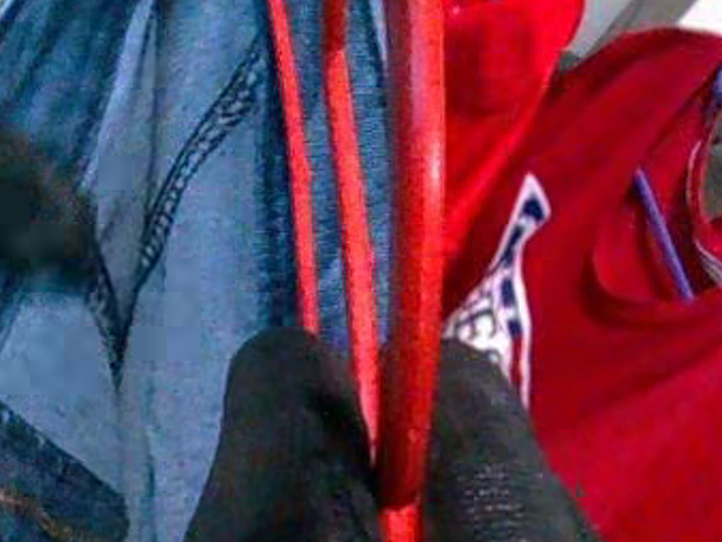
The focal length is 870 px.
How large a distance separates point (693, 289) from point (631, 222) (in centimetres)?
7.1

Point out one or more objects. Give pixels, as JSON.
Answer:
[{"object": "thin red wire hanger", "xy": [402, 133]}]

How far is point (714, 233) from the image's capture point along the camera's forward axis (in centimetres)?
45.1

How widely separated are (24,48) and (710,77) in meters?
0.41

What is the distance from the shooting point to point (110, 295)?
0.708 ft

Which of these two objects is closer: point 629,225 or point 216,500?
point 216,500

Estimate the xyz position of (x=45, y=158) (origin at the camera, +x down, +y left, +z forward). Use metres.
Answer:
(-0.027, 0.076, 0.205)

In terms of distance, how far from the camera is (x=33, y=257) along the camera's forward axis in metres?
0.20

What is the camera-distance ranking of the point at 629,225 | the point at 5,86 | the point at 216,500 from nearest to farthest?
the point at 216,500
the point at 5,86
the point at 629,225

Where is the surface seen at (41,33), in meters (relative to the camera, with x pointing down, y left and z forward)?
(-0.058, 0.077, 0.207)

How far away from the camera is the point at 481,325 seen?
568 millimetres

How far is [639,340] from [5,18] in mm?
349

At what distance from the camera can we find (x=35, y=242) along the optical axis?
0.20 metres

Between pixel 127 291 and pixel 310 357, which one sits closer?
pixel 310 357

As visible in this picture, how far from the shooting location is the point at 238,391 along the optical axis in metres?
0.08

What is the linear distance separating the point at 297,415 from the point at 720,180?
0.46 m

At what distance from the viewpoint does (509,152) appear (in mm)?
474

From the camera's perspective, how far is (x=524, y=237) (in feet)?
1.93
